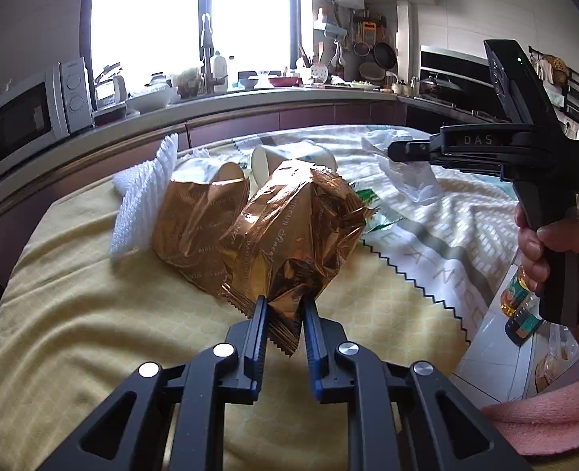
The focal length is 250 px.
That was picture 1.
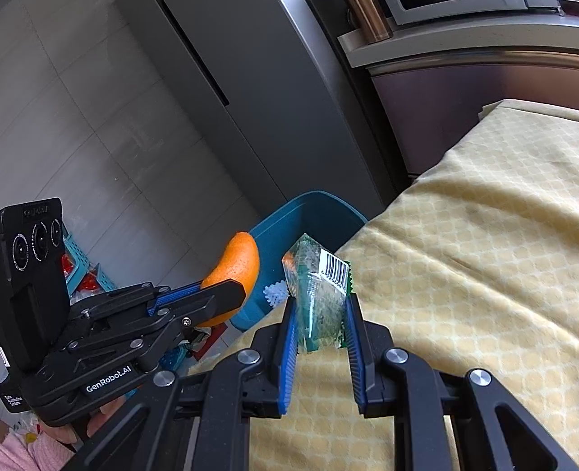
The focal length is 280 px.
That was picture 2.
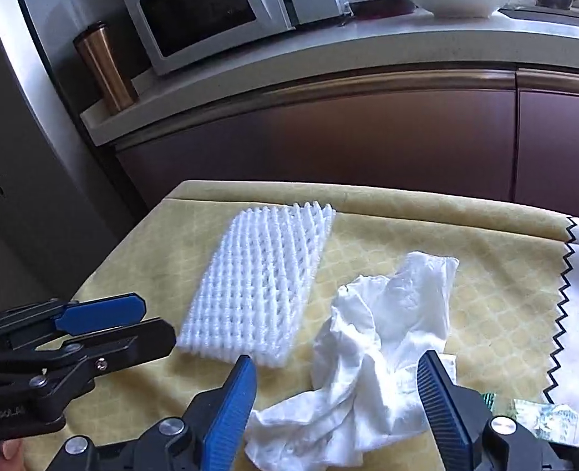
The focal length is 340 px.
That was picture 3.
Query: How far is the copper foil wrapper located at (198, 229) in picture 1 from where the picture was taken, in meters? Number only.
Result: 0.183
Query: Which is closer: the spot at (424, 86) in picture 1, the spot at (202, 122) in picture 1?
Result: spot at (202, 122) in picture 1
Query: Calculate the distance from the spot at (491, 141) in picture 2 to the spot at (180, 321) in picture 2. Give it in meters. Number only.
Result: 0.296
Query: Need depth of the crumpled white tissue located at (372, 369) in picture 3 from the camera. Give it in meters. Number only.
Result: 0.125
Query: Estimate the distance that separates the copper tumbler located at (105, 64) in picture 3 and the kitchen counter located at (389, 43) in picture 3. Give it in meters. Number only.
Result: 0.540
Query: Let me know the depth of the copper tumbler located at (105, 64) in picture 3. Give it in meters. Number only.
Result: 0.552
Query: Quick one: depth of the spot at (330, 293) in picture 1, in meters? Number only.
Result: 0.160
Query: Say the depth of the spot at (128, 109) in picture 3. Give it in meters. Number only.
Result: 0.564
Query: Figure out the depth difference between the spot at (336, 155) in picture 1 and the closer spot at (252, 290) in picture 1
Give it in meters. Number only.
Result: 0.277
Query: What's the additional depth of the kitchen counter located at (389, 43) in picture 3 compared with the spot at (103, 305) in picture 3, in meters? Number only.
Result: 0.166
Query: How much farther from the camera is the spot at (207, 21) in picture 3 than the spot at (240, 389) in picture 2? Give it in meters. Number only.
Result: 0.518
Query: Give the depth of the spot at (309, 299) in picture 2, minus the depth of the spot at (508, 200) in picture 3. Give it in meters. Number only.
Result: -0.311
